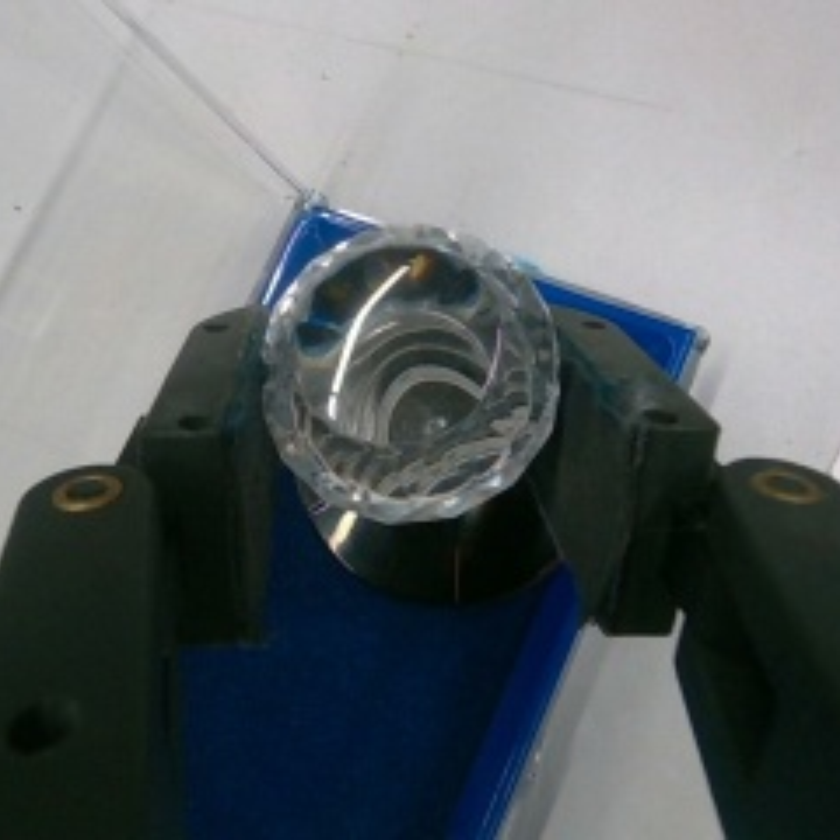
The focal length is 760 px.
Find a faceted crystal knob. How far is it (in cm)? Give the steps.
Location: (407, 344)
Endpoints: (409, 229), (409, 519)
Span in the image = 519 − 229 = 290 px
Real span ≈ 3.7 cm
Distance from the camera = focal length × real span ÷ span in the image = 760 × 3.7 ÷ 290 = 9.7 cm
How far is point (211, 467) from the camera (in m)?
0.079
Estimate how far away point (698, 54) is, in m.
0.168
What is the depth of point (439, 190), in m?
0.173
